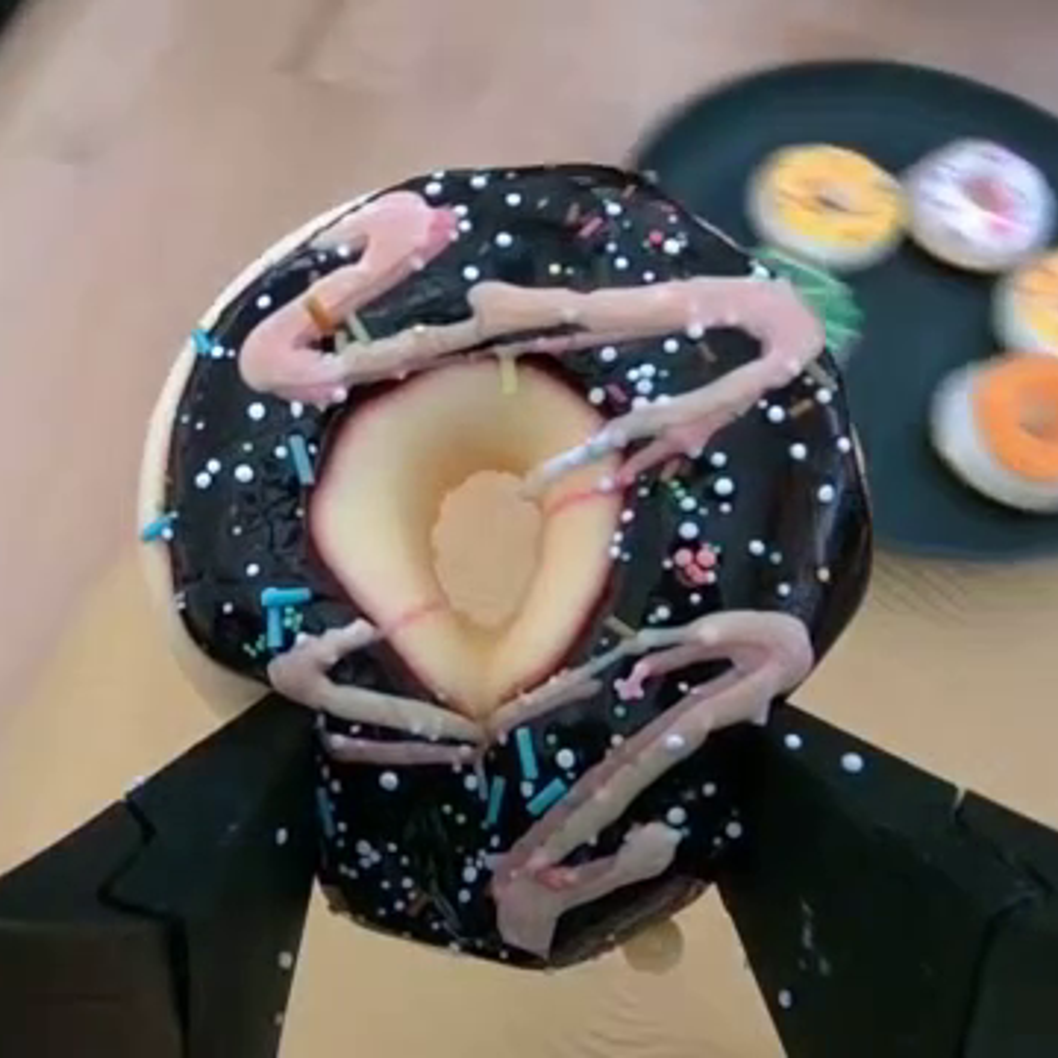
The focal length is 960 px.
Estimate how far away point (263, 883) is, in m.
0.079
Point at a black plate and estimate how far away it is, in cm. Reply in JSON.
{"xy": [883, 107], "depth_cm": 33.1}
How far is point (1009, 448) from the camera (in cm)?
27.3
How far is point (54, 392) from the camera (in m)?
0.309
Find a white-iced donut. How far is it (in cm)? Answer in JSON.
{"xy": [980, 195], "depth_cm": 31.6}
